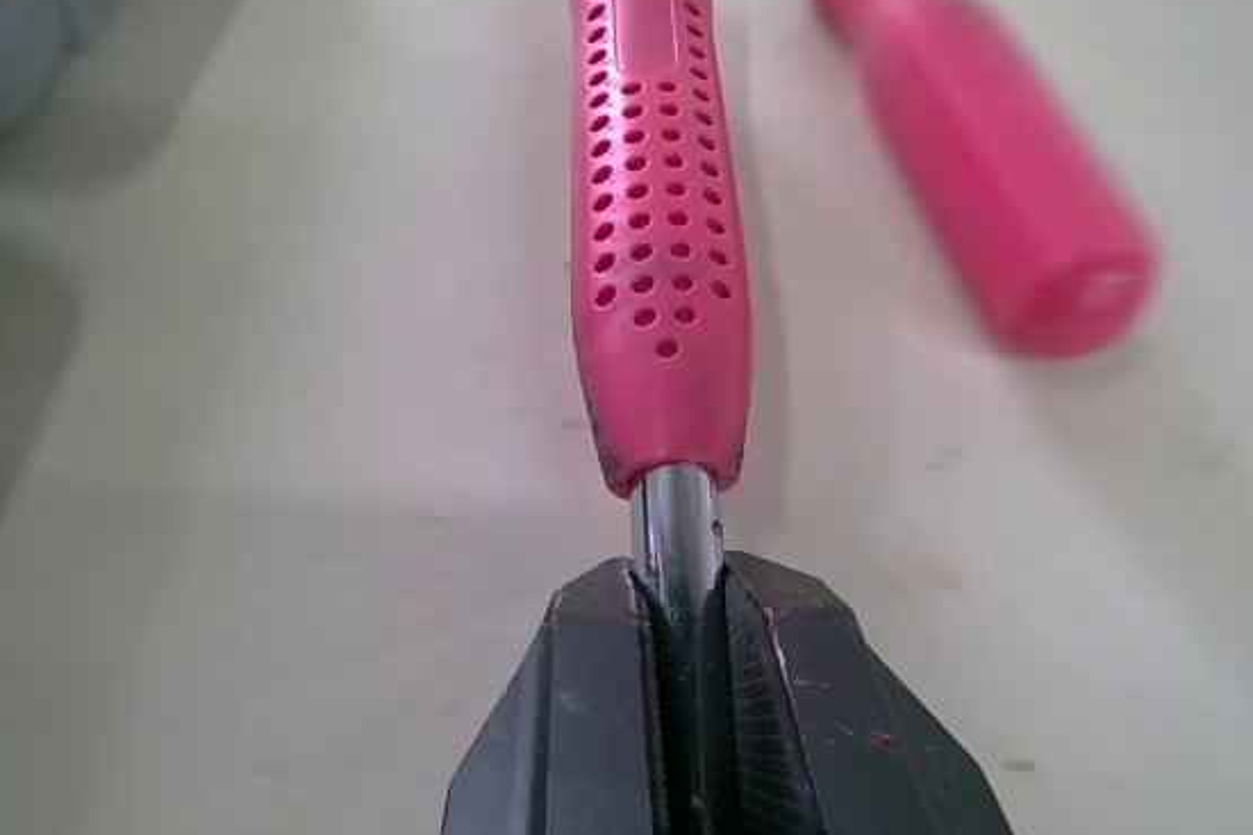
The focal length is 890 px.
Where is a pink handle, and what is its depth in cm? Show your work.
Position in the image: (660, 287)
Opposite edges: (574, 234), (739, 226)
Size in pixels = √((739 − 574)² + (234 − 226)²) = 165 px
Real size ≈ 2.1 cm
Distance from the camera = focal length × real size ÷ size in pixels = 890 × 2.1 ÷ 165 = 11.3 cm
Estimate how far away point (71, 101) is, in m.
0.141
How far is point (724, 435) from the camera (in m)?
0.101
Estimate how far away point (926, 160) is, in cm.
14.6
